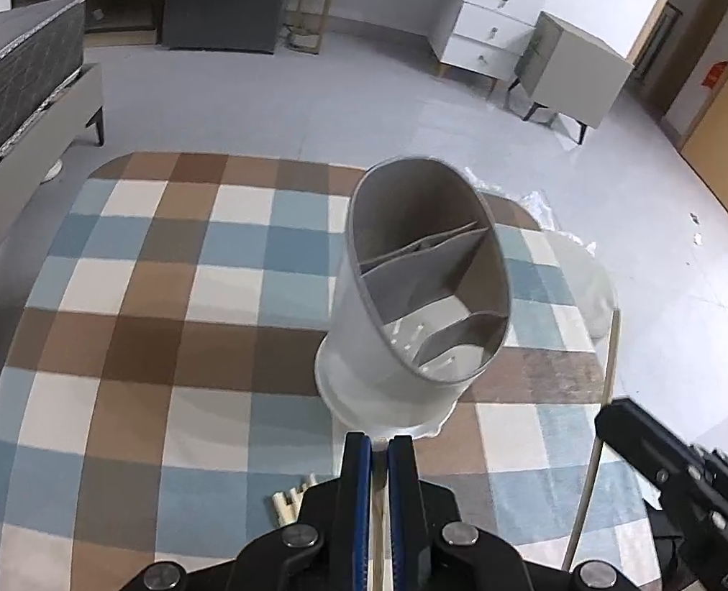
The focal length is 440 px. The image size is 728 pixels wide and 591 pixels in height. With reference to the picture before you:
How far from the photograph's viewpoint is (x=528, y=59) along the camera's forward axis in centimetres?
166.3

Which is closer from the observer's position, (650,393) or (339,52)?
(650,393)

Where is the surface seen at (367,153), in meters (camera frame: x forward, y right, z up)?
(1.250, 0.008, 0.415)

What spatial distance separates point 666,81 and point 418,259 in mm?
4122

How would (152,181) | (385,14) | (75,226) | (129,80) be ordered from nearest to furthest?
(75,226)
(152,181)
(129,80)
(385,14)

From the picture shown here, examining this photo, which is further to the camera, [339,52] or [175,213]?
[339,52]

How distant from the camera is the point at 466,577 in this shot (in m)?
0.067

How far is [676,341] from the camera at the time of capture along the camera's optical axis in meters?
1.069

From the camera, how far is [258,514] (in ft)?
0.881

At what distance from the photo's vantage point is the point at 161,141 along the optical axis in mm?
1088

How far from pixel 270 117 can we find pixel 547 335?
3.700 ft

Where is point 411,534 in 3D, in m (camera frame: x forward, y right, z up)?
(0.078, 0.009, -0.047)

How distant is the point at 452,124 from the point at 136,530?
1578mm

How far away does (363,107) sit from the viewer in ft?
4.748

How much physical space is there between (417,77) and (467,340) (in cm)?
177.5

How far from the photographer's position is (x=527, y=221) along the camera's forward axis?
570 millimetres

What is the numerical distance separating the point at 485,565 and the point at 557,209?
1430 mm

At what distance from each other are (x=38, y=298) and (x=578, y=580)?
434 millimetres

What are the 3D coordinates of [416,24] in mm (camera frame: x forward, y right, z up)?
(1965, 257, 1406)

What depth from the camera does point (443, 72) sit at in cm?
182.2

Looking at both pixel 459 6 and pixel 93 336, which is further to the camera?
pixel 459 6

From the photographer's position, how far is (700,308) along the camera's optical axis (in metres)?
1.226

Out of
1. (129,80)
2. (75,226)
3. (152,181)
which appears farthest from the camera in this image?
(129,80)
